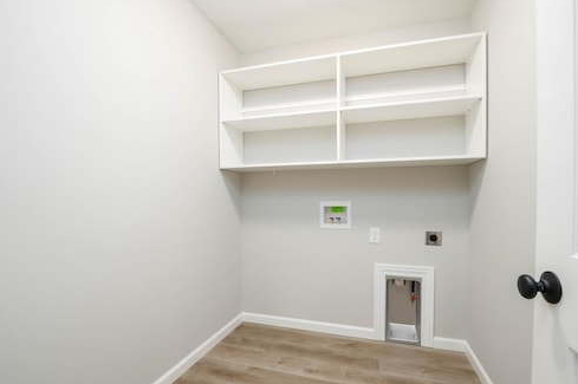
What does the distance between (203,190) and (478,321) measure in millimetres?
2050

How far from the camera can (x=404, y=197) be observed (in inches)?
77.5

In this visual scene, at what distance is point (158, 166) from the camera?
5.12ft

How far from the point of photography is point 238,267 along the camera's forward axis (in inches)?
91.1

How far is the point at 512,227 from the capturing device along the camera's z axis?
1.17 meters

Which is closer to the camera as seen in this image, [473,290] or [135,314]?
[135,314]

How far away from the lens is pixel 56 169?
1.10m

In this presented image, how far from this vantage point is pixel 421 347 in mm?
1833

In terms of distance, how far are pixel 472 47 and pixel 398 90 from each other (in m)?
0.48

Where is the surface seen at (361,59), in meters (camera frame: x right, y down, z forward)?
(0.50, -0.89, 1.83)

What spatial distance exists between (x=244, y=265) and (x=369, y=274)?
1.12 meters

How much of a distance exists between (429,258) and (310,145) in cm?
129

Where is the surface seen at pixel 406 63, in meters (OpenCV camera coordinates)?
(0.83, -0.89, 1.87)

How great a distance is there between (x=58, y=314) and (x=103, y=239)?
0.34 metres

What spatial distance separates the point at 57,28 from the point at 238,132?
129cm

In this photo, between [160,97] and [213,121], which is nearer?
[160,97]

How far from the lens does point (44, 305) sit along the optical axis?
3.36 ft

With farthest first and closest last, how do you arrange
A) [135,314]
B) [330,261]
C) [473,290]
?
[330,261], [473,290], [135,314]

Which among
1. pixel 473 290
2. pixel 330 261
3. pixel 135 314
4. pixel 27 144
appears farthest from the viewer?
pixel 330 261

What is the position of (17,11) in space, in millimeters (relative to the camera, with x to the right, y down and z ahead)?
(-956, -630, 1026)

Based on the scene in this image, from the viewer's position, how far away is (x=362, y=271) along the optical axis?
2.04 metres

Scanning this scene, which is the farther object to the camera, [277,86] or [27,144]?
[277,86]

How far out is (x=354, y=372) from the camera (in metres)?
1.58
